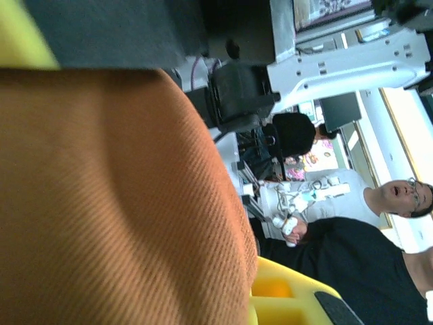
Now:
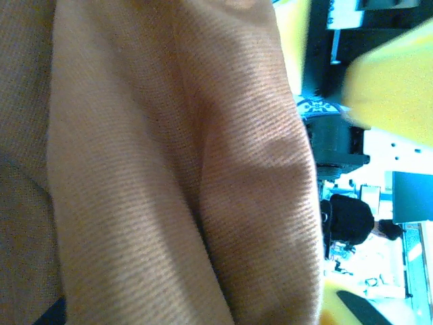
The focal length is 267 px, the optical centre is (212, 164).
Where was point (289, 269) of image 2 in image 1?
moved
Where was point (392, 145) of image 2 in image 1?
[298, 76]
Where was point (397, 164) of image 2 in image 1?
[308, 95]
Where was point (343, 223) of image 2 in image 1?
[289, 139]
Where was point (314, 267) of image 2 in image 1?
moved
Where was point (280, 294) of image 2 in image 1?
on the gripper
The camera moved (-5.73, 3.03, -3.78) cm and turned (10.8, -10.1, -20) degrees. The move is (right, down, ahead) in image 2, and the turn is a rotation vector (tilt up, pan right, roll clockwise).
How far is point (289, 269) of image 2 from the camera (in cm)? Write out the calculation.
In image 1: it moved, so can't triangulate
Estimated depth ≈ 6.2 cm
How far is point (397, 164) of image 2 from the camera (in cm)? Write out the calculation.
In image 1: (308, 95)
Lens distortion: small
With the camera's turn undone = (308, 95) rotated by (-10.8, 10.1, 20) degrees = (373, 190)
Shift in y = 190 - 164 = 26 px
Pixels from centre = 190 - 164 = 26 px
Depth = (focal length · move down - pixels from centre · move ahead) / shift = (267 · 3.03 - 26 · (-3.78)) / 26 = (809.01 - (-98.28)) / 26 = 907.29 / 26 = 34.9 cm
